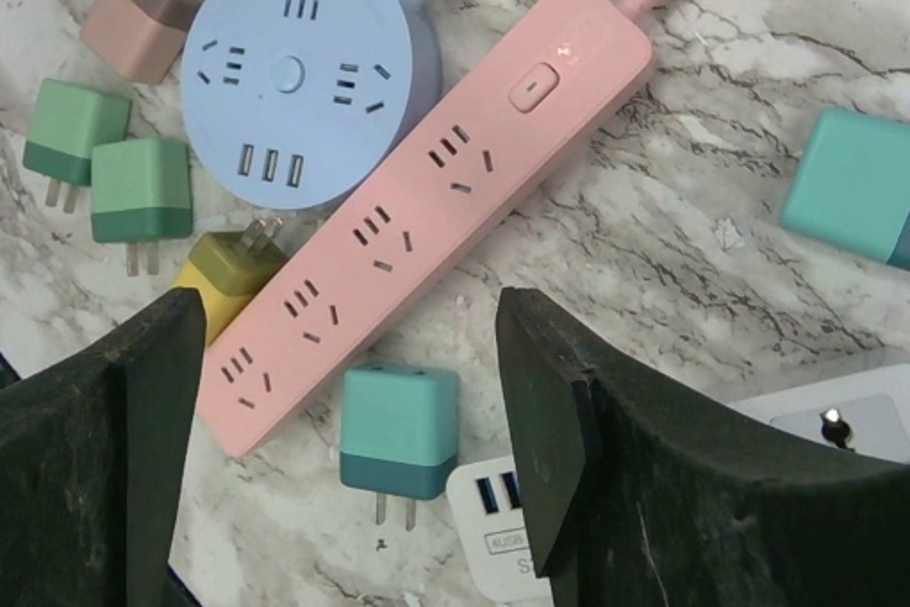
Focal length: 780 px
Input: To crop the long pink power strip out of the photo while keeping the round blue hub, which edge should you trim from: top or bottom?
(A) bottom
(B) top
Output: (A)
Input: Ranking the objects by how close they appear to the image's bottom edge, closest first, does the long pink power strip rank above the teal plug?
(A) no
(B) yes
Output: (A)
